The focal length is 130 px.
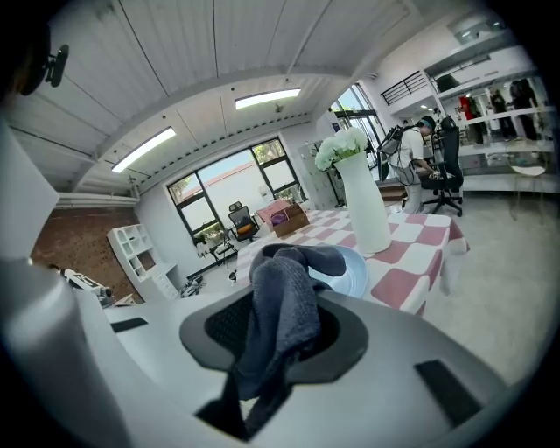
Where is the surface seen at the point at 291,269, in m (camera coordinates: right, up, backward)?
(0.009, -0.031, -0.080)

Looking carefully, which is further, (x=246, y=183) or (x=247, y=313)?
(x=246, y=183)

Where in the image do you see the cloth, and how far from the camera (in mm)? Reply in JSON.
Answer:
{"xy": [282, 302], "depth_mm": 76}

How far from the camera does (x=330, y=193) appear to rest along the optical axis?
3.399m

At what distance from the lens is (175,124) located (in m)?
1.680

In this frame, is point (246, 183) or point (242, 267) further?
point (246, 183)

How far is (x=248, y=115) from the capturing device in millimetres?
2553

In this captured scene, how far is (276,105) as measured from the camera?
257.2 centimetres

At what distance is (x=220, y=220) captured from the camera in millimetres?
3361

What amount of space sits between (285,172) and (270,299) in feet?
13.239

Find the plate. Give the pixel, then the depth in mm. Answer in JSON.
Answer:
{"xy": [356, 272], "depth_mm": 242}

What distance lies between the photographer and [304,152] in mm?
3234

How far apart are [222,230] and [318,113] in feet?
14.396

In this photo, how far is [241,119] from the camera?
259.8 centimetres

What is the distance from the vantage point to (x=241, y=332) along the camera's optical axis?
7.5cm

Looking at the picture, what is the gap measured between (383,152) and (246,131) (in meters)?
3.332

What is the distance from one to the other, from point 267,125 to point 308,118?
1.407 meters

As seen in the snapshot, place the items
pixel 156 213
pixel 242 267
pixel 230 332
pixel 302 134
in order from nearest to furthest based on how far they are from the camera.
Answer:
pixel 230 332 → pixel 242 267 → pixel 156 213 → pixel 302 134

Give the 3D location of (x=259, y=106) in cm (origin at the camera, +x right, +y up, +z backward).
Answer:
(-41.5, 252.7, -237.9)
